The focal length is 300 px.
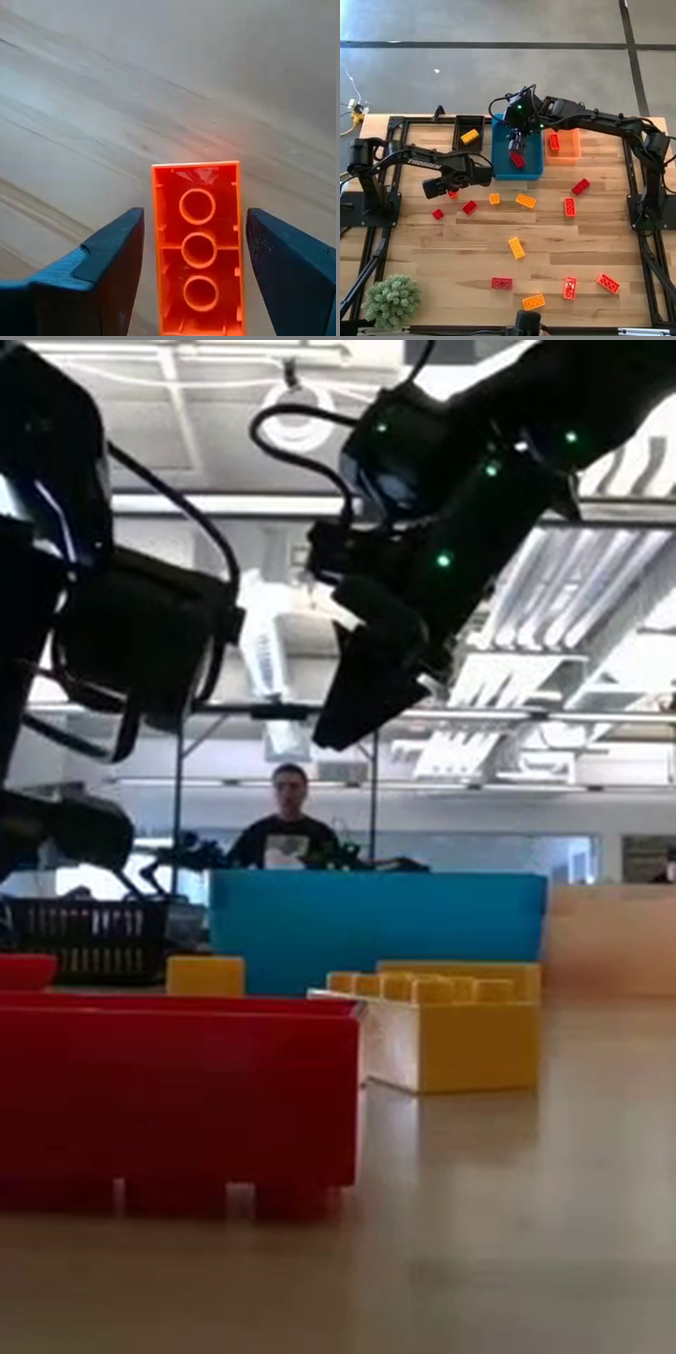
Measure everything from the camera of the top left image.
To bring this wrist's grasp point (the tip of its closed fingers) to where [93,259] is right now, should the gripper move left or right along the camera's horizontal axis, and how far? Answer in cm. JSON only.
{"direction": "left", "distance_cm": 2.9}

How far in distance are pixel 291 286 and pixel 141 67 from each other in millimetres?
107

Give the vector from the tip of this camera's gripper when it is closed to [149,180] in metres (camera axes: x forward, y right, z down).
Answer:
(0.028, -0.021, -0.014)

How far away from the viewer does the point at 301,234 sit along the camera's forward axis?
8.1 cm

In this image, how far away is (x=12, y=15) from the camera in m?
0.151

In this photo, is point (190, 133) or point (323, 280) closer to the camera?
point (323, 280)

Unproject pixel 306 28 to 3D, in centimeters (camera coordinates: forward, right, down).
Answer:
(12.2, 5.6, -5.7)

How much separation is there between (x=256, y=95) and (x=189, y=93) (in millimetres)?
29

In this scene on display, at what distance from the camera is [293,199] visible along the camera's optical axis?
0.125 meters

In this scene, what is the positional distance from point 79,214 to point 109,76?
6.7 cm

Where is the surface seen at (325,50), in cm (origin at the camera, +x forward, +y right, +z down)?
(12.1, 6.4, -4.7)

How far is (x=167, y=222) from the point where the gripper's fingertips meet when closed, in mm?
14

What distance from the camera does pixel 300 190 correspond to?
0.124m

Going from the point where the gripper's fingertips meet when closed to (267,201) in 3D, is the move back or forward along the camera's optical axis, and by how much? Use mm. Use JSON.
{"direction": "forward", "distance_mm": 18}

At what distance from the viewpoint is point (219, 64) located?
0.426 feet

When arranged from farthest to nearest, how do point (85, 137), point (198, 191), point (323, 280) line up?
point (85, 137), point (198, 191), point (323, 280)

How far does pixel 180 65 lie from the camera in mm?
133

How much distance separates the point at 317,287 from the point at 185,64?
0.336 ft

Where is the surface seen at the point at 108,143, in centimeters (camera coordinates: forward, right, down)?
(14.1, -2.8, -1.1)

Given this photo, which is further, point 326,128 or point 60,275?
point 326,128

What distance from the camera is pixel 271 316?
0.086 m

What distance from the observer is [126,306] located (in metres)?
0.083

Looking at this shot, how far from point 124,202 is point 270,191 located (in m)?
0.065

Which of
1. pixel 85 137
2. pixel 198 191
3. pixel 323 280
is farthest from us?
pixel 85 137

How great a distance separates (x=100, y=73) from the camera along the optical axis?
0.463 feet

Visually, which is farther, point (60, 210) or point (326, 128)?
point (60, 210)

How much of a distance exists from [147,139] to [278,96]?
0.193ft
